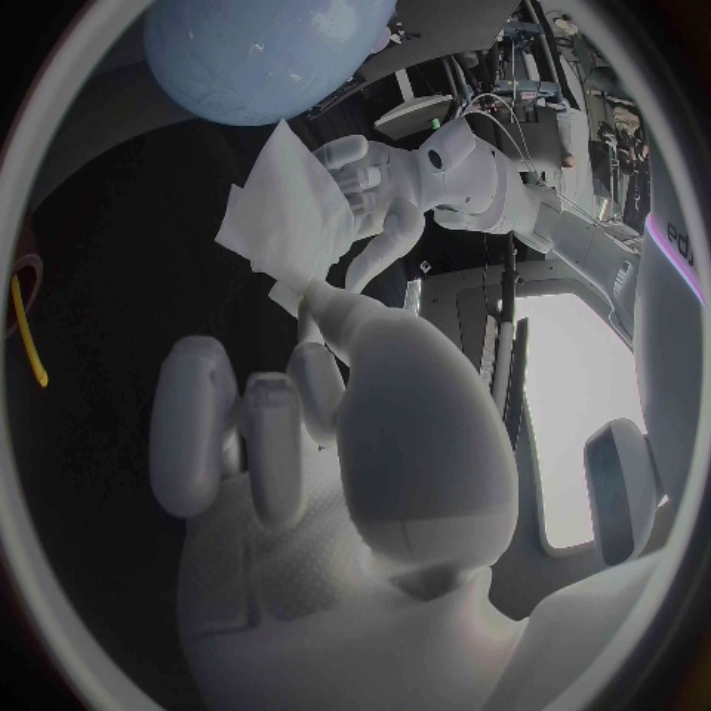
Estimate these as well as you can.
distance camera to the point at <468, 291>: 217.9 centimeters
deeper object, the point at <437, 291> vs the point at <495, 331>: The point at <437, 291>
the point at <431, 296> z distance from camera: 239.7 centimeters
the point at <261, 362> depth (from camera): 63.1 centimeters
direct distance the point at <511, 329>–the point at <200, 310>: 88.5 centimeters
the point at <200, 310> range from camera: 44.9 centimeters
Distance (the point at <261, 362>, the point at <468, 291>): 244.6 centimeters
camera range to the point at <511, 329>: 47.2 centimeters
